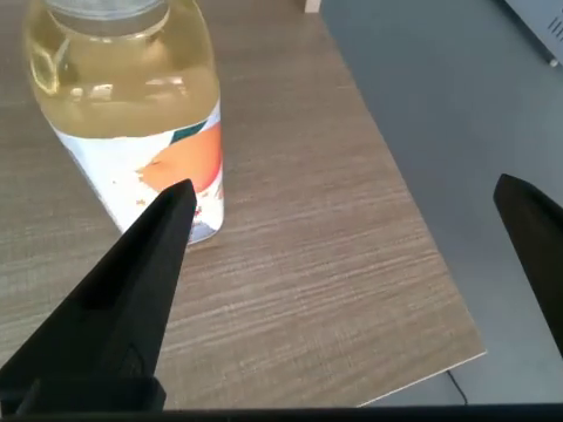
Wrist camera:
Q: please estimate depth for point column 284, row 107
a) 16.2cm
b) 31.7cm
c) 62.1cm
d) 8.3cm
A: b) 31.7cm
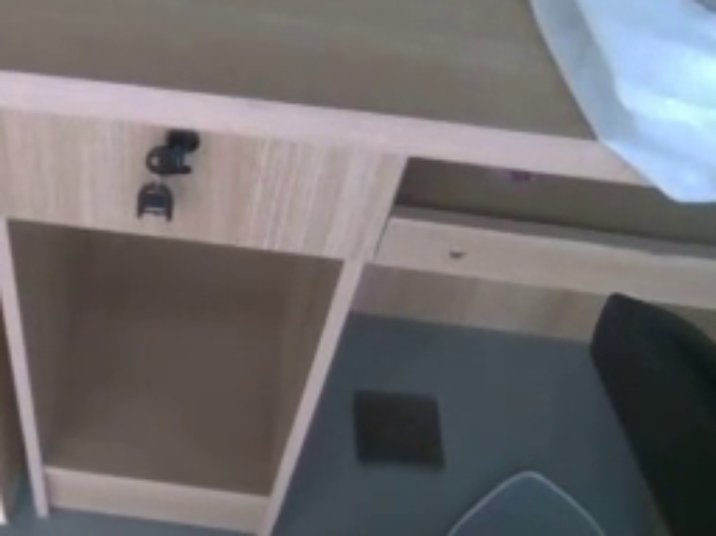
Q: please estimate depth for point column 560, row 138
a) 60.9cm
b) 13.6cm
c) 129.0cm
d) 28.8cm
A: a) 60.9cm
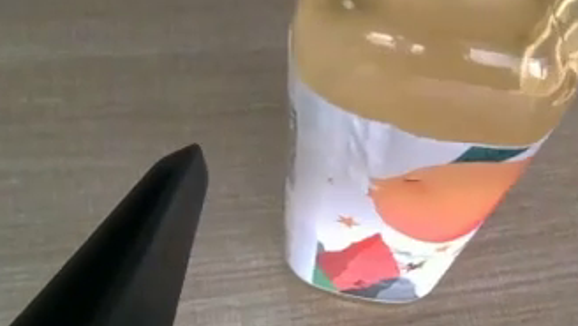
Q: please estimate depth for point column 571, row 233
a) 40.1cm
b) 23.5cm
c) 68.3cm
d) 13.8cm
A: b) 23.5cm
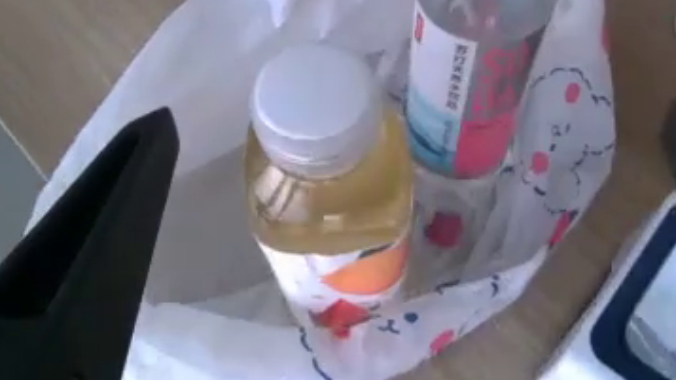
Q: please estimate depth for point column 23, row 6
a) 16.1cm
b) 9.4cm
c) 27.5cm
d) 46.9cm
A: d) 46.9cm
